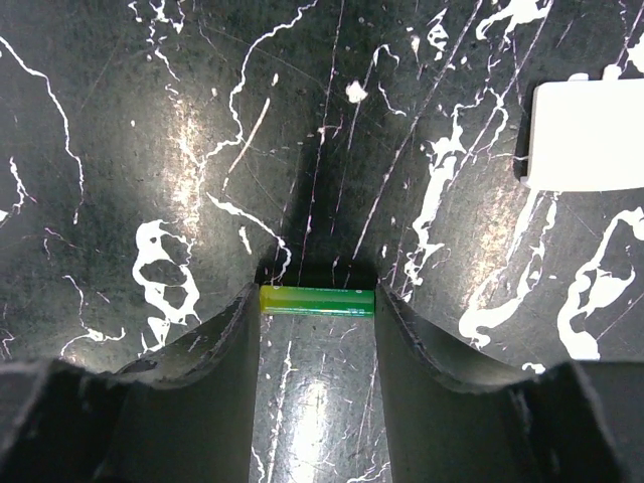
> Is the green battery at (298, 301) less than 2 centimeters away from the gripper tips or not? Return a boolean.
True
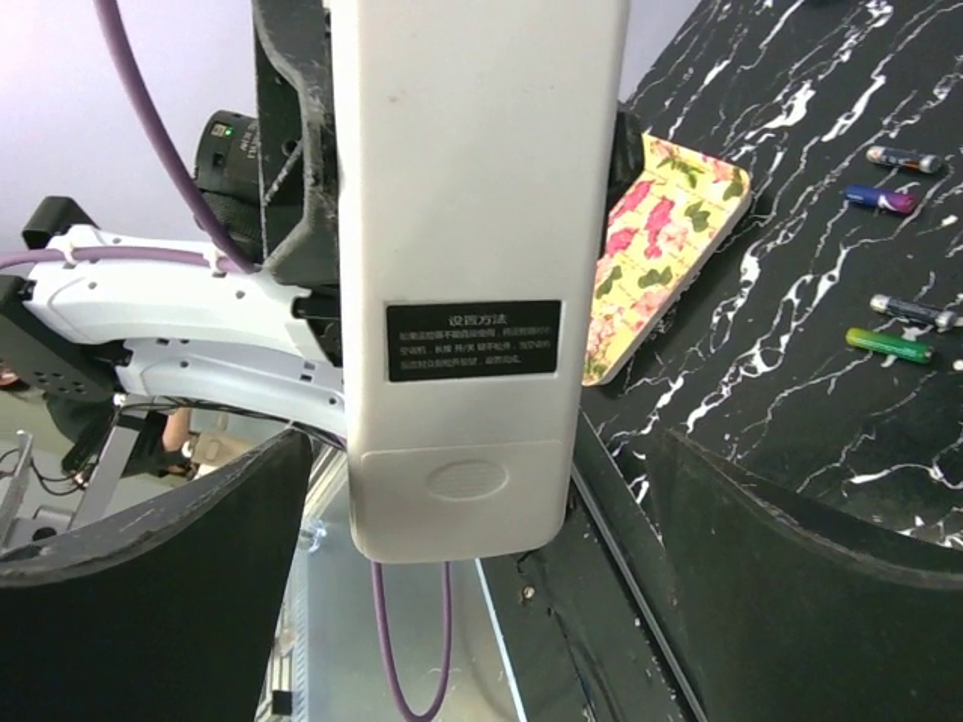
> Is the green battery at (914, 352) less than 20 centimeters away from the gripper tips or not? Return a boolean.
False
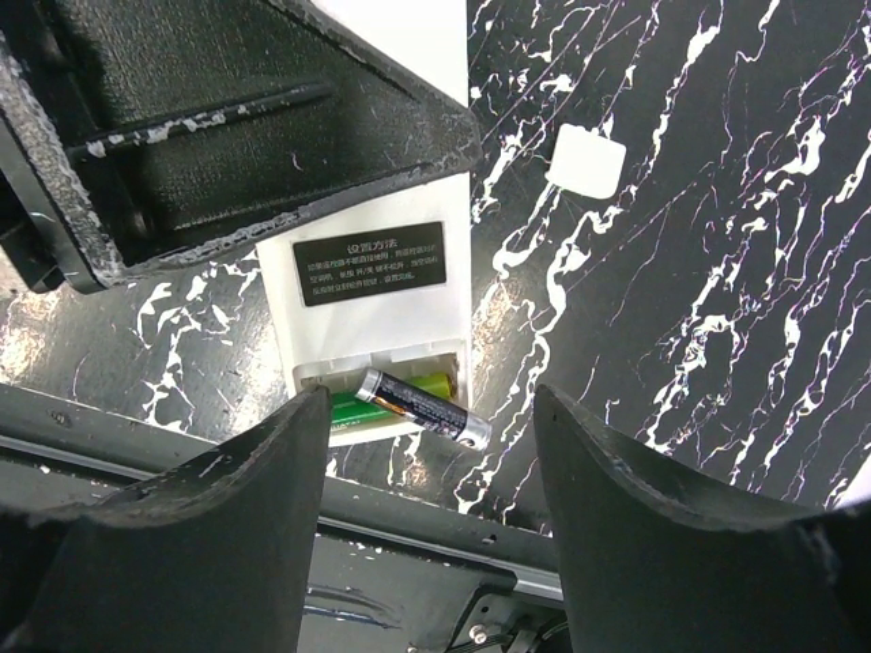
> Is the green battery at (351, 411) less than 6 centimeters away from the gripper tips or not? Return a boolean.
True
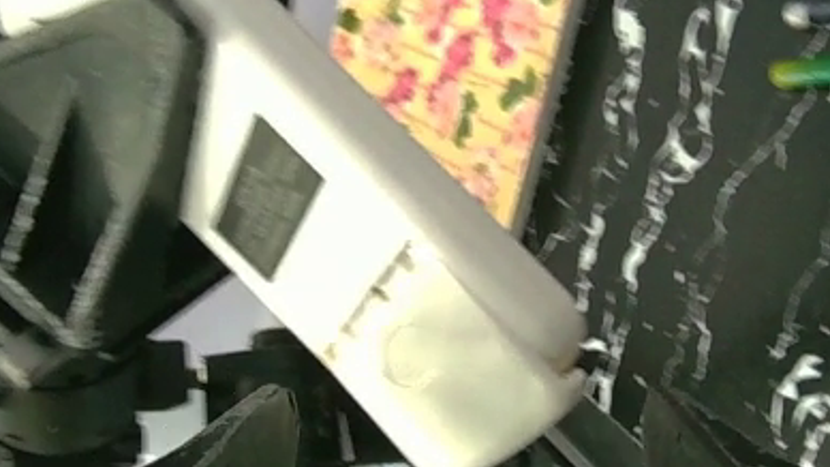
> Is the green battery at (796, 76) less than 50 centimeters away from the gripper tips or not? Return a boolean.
True
